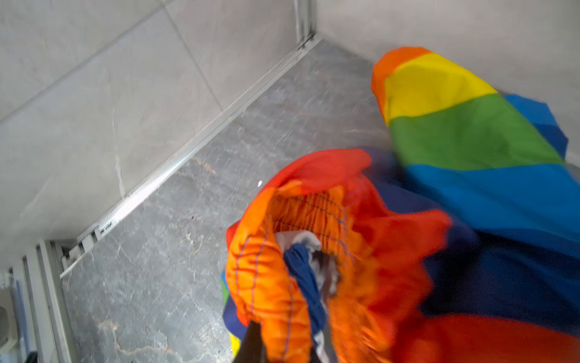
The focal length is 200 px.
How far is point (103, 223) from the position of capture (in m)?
0.41

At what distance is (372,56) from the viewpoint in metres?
0.43

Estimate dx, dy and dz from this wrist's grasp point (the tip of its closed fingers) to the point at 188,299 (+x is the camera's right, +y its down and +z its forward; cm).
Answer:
(-13.7, 11.8, 21.5)

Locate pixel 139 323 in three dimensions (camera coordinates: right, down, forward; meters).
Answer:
(-0.212, 0.202, 0.308)

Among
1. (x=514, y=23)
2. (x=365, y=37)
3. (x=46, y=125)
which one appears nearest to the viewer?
(x=514, y=23)

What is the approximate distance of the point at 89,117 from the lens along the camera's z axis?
0.33 metres

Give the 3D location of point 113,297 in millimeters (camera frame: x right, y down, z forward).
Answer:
(-270, 177, 331)

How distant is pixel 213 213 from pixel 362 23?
448 mm

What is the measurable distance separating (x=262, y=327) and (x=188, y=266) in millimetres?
306

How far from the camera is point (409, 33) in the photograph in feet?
1.15

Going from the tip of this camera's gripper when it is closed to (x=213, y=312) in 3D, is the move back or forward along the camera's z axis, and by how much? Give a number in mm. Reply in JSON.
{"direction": "forward", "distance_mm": 201}

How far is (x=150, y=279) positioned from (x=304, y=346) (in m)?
0.36

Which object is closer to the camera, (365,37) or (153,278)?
(153,278)

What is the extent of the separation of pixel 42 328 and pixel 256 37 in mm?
626

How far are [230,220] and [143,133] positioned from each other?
0.25 m

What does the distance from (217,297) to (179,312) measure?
6.2cm

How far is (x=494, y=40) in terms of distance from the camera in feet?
0.91

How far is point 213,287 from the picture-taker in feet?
1.01

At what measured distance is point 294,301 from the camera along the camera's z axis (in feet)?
0.23

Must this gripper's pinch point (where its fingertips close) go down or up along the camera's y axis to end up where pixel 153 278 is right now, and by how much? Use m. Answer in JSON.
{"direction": "down", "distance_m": 0.098}

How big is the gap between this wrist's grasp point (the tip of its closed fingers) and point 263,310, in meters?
0.03

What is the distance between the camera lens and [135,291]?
328 millimetres

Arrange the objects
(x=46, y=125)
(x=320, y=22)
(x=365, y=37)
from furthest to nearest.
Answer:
(x=320, y=22)
(x=365, y=37)
(x=46, y=125)

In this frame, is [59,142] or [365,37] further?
[365,37]

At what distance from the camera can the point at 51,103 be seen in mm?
292

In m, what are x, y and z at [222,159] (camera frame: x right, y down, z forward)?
(-0.110, -0.039, 0.395)

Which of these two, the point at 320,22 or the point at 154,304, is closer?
the point at 154,304
